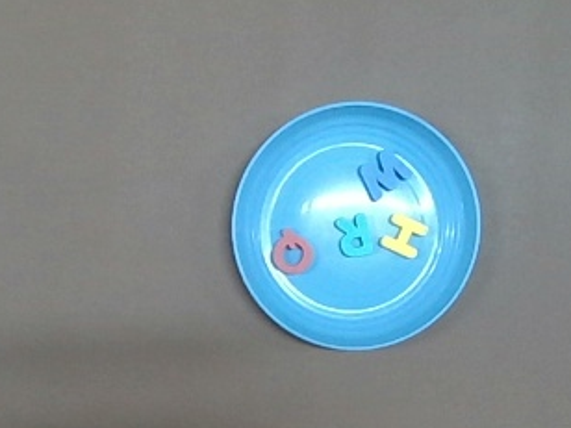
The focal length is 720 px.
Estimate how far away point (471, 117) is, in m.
0.58
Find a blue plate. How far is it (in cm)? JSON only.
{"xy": [356, 223], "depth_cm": 58.3}
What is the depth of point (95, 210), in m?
0.60
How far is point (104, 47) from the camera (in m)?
0.58
